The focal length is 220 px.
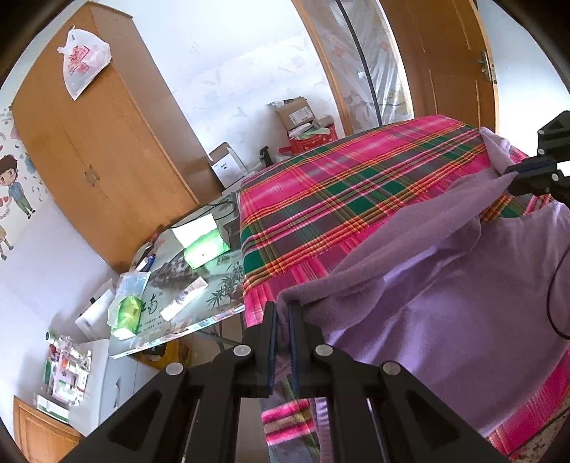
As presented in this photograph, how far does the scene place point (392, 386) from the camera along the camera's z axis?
0.054 metres

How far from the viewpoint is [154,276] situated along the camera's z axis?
689 mm

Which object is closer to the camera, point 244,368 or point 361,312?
point 244,368

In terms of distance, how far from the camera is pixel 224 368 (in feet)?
0.221

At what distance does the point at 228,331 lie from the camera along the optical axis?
1.040 m

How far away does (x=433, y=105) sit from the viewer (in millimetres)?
1115

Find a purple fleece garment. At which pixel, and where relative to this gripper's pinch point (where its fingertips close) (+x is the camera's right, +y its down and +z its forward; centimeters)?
(444, 285), offset (17.5, 0.4, 5.6)

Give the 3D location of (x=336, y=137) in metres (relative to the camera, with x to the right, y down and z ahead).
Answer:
(0.325, -0.665, 1.165)

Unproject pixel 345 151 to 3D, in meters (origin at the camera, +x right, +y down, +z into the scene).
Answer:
(0.162, -0.248, 0.505)

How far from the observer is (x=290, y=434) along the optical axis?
159mm

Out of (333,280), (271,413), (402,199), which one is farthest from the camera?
(402,199)

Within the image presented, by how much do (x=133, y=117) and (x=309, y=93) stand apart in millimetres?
1044

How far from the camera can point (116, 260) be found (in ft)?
3.602

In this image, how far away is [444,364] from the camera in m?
0.138

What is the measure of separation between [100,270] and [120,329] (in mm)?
851

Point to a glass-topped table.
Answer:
(186,285)

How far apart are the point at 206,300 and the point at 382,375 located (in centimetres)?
50.8

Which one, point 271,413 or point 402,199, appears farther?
point 402,199

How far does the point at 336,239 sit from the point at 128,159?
96.2cm
